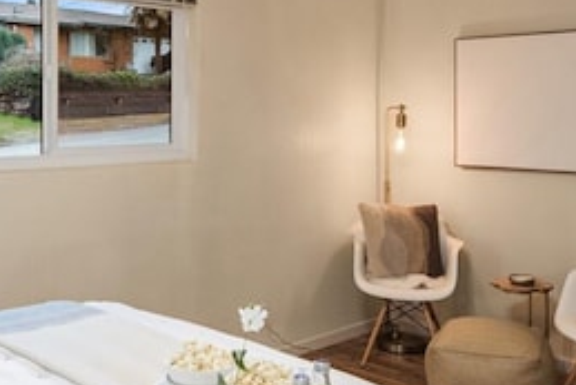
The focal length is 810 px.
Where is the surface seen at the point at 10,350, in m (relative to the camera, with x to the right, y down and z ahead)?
(-0.79, 0.45, 2.25)

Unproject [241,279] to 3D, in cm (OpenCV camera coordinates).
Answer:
(-26, 47, 441)

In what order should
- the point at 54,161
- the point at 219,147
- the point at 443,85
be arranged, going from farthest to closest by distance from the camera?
the point at 443,85, the point at 219,147, the point at 54,161

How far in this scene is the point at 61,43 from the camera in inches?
145

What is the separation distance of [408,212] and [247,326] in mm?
3137

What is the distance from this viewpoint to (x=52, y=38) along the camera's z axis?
3.60 meters

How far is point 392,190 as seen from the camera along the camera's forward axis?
531cm

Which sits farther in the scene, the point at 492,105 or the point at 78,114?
the point at 492,105

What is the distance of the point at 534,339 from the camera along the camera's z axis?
4.03 metres

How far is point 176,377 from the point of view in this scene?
5.68ft

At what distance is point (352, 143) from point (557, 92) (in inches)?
47.6

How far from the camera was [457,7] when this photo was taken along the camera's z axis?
492 cm

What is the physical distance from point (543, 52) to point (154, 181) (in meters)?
2.25

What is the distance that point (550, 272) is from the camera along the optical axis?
4713mm

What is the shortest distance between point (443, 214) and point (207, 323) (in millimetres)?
1707

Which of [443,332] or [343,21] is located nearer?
[443,332]

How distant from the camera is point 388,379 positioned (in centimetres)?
446

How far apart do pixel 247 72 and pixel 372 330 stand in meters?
1.72

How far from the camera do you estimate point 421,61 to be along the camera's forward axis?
5092 millimetres

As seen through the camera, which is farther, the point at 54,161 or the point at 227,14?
the point at 227,14

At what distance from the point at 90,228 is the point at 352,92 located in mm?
2053

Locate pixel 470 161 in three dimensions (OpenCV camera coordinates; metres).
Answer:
(1.06, -0.19, 4.94)

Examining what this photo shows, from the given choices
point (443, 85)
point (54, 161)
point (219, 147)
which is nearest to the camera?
point (54, 161)
